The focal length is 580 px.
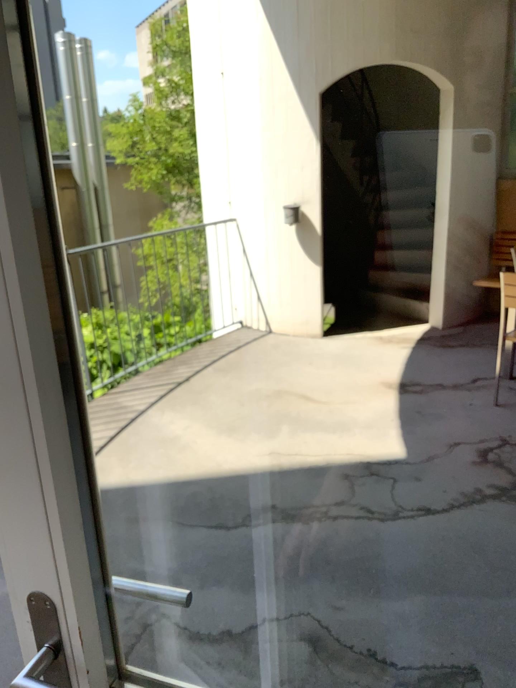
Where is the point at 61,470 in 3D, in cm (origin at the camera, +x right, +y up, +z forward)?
(-20, -14, 60)

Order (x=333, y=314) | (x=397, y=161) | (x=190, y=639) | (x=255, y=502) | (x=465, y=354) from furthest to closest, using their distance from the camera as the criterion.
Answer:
(x=333, y=314)
(x=190, y=639)
(x=255, y=502)
(x=465, y=354)
(x=397, y=161)

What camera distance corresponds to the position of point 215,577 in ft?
6.91

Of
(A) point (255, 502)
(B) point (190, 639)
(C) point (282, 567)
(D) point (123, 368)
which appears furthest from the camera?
(C) point (282, 567)

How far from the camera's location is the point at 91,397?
146 cm

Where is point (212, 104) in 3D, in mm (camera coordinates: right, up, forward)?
(-75, 392, 980)

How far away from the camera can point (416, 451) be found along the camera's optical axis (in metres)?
1.11

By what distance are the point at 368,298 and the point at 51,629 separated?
83 cm

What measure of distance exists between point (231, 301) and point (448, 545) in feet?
2.35

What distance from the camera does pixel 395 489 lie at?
3.81 feet

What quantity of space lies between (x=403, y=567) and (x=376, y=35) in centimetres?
197

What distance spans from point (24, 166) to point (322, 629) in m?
1.75

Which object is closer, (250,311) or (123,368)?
(250,311)

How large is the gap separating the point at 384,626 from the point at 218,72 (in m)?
1.24

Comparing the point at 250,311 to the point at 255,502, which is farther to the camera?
the point at 255,502

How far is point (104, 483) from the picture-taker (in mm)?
1385

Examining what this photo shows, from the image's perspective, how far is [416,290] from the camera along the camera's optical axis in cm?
112

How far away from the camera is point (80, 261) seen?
140 centimetres

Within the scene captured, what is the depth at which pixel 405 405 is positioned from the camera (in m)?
1.14

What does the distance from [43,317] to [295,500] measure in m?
1.60

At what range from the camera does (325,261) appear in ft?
7.51

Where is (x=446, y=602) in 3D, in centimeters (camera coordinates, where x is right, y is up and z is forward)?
(41, -58, 126)

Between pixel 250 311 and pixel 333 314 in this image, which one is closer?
pixel 250 311
